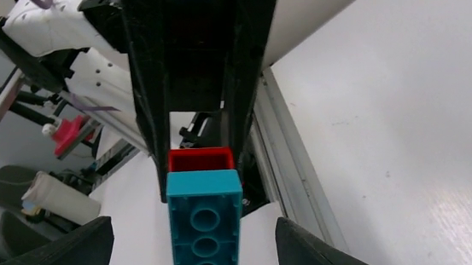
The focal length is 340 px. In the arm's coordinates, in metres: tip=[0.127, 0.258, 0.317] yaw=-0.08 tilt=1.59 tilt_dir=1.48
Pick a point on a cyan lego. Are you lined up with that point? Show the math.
Cyan lego: at (203, 198)
Spot straight below the gripper: (193, 223)
Error right in the picture ≈ 0.014 m
Error up in the picture ≈ 0.002 m
Picture right, in the arm's axes = (cos(yaw), sin(yaw)) = (cos(-0.08), sin(-0.08)) = (0.997, -0.080)
Picture up, in the arm's axes = (-sin(yaw), cos(yaw)) = (0.080, 0.997)
Move = error right × picture right + error up × picture up = 0.014 × (0.997, -0.080) + 0.002 × (0.080, 0.997) = (0.014, 0.001) m
Goal = tip + move = (0.127, 0.258) + (0.014, 0.001) = (0.141, 0.259) m
Length of the move = √(0.014² + 0.001²) = 0.014 m
Lined up (within 0.02 m)? 0.014 < 0.02, so yes
